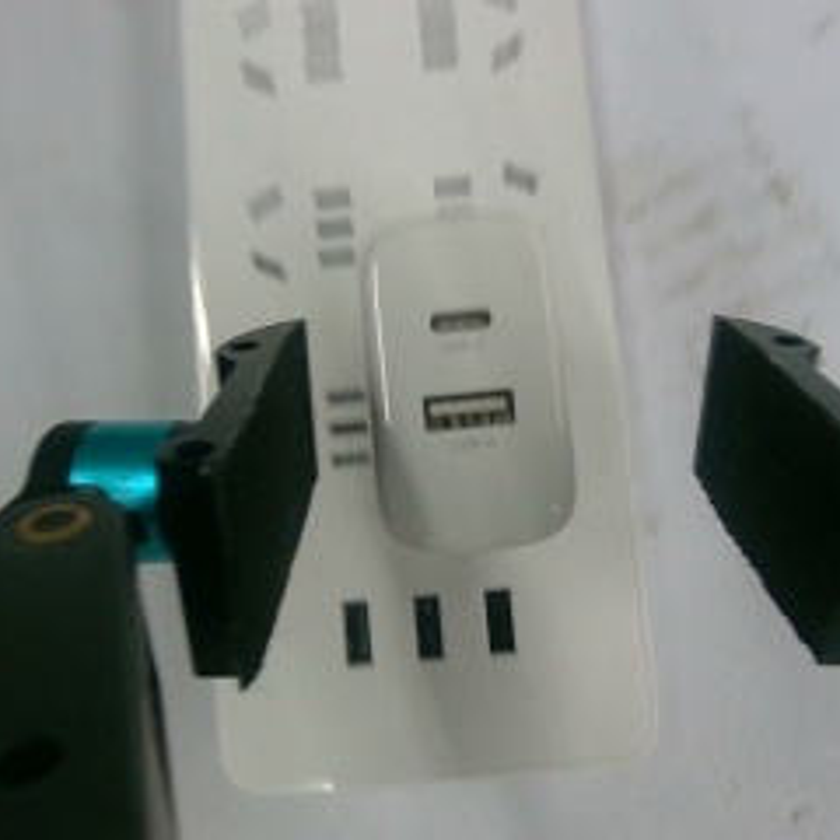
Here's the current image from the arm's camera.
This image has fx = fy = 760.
Prompt: Report the longest visible dimension of the charger. Tell me briefly.
Response: Measured along its longest side, the charger is about 7cm.

Prompt: gripper aperture needed for the charger? Tell me briefly.
Response: The real width of the charger is roughly 4cm.

Prompt: I'd like the distance from the camera to the strip. Tell me briefly.
Response: Looking through the camera, the strip is about 15cm away.

Prompt: Depth to the charger, please. Tell me briefly.
Response: From the lens, the charger is about 15cm away.

